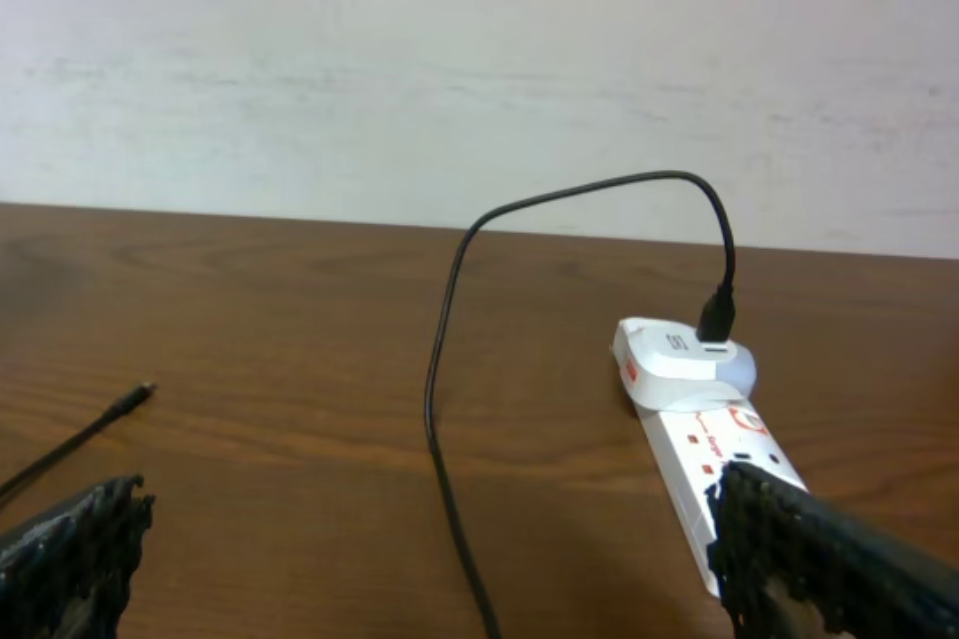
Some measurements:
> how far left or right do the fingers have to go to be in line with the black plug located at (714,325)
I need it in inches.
Right 7.1 inches
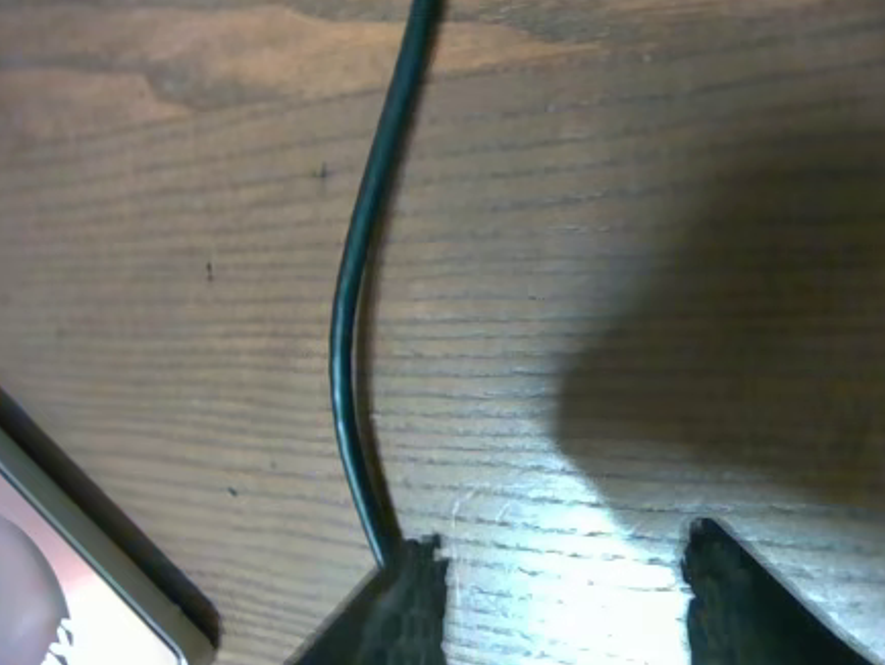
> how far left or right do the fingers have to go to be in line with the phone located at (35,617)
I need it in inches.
Left 5.3 inches
